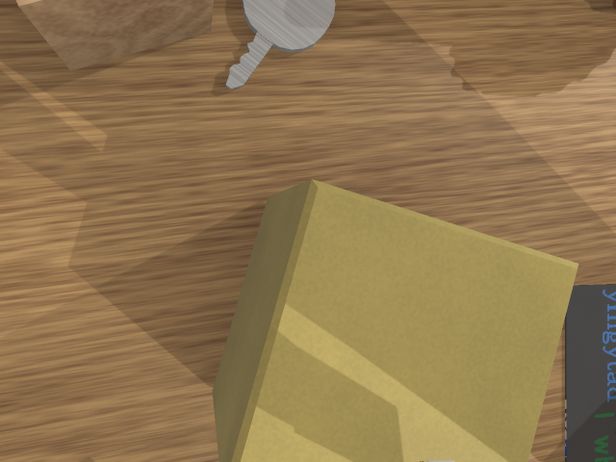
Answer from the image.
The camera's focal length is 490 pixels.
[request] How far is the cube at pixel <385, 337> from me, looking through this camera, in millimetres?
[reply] About 93 millimetres
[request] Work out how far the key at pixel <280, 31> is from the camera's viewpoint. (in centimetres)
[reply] About 14.5 centimetres
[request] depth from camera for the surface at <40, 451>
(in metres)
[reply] About 0.134 metres
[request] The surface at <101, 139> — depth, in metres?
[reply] About 0.137 metres
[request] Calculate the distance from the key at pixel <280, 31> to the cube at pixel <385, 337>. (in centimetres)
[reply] About 9.7 centimetres
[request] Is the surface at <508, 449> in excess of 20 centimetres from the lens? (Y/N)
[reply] N
